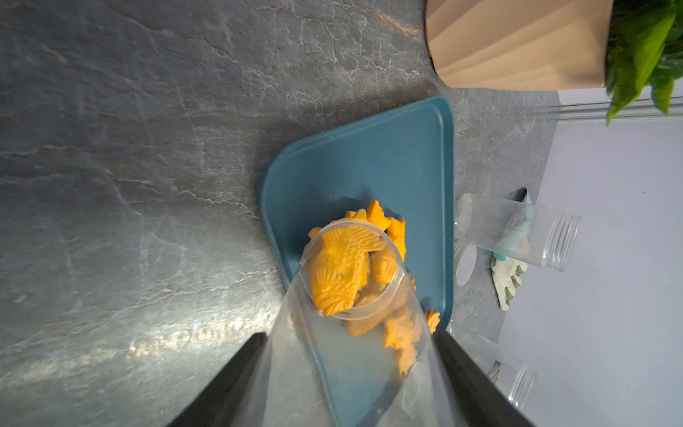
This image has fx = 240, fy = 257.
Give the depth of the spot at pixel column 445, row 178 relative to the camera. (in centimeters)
about 27.8 centimeters

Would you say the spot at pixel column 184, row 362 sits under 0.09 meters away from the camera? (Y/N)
N

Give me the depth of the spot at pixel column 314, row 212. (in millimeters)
about 172 millimeters

